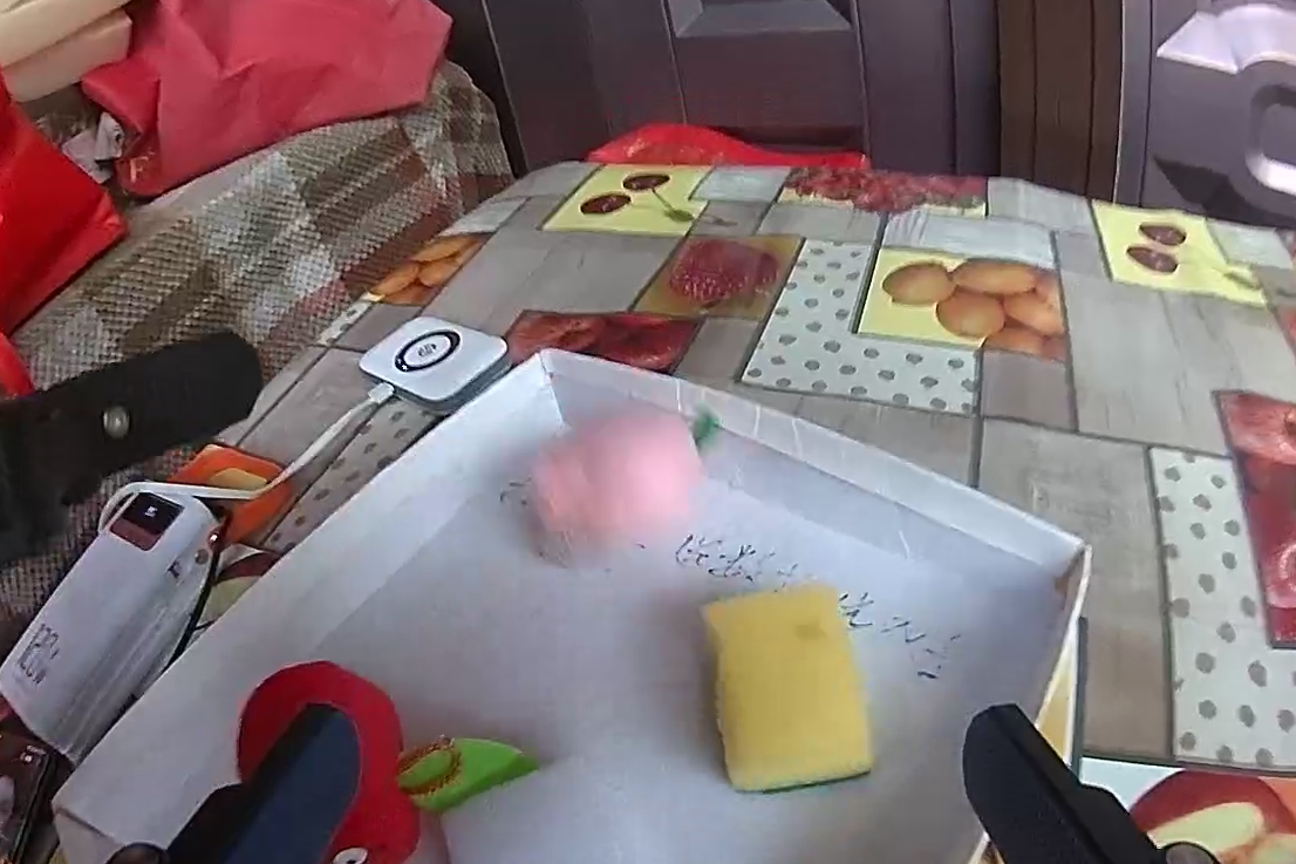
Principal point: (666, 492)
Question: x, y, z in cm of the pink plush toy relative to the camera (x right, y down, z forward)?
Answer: (-1.4, -0.6, 25.6)

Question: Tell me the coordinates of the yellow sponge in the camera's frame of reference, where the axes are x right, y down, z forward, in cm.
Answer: (3.7, 5.7, 20.0)

